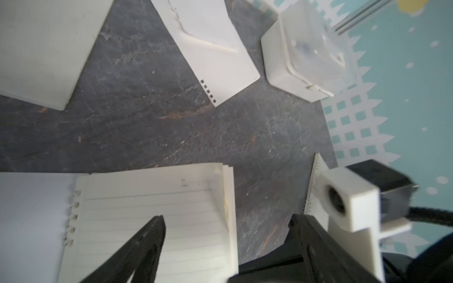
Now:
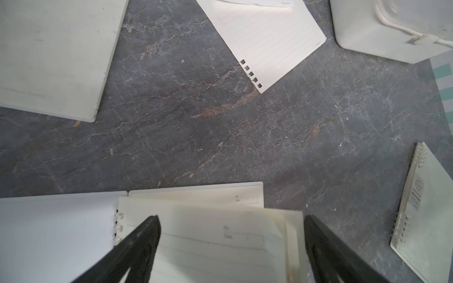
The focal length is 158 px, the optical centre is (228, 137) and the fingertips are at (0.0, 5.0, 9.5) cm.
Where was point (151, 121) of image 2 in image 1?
[121, 116]
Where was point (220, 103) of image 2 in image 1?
[183, 110]
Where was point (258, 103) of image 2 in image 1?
[213, 113]
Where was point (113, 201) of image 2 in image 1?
[71, 180]
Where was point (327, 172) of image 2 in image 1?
[261, 170]
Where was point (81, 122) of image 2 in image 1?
[49, 109]
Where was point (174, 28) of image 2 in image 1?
[147, 45]
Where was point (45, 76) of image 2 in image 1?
[14, 61]
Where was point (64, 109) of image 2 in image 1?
[32, 95]
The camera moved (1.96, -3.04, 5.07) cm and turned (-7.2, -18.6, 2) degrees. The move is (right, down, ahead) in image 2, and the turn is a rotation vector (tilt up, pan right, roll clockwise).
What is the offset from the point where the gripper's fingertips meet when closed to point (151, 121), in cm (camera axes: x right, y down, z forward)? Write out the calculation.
Same point in image 1: (121, 116)
Lens distortion: small
Corrected for the turn = (121, 116) rotated by (7.2, 18.6, -2) degrees = (182, 102)
Disparity in x = 182 - 151 = 31 px
Pixels from centre = 182 - 228 = -46 px
Depth = (focal length × move right - pixels from centre × move ahead) / disparity = (158 × 1.96 - (-46) × 5.07) / 31 = (309.68 - (-233.22)) / 31 = 542.9 / 31 = 17.5 cm
Right of the camera ≈ -8.6 cm
Down from the camera ≈ -1.6 cm
From the fingertips = (right, down, depth) - fingertips = (-8.6, -1.6, 17.5) - (0.0, 5.0, 9.5) = (-8.6, -6.6, 8.0) cm
Between the fingers? no
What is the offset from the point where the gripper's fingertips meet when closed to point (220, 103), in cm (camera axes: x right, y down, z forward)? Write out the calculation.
Same point in image 1: (183, 110)
Lens distortion: small
Corrected for the turn = (183, 110) rotated by (7.2, 18.6, -2) degrees = (234, 91)
Disparity in x = 234 - 220 = 14 px
Pixels from centre = 234 - 228 = 6 px
Depth = (focal length × move right - pixels from centre × move ahead) / disparity = (158 × 1.96 - 6 × 5.07) / 14 = (309.68 - 30.42) / 14 = 279.26 / 14 = 19.9 cm
Right of the camera ≈ -1.1 cm
Down from the camera ≈ -4.0 cm
From the fingertips = (right, down, depth) - fingertips = (-1.1, -4.0, 19.9) - (0.0, 5.0, 9.5) = (-1.1, -9.0, 10.4) cm
Between the fingers? no
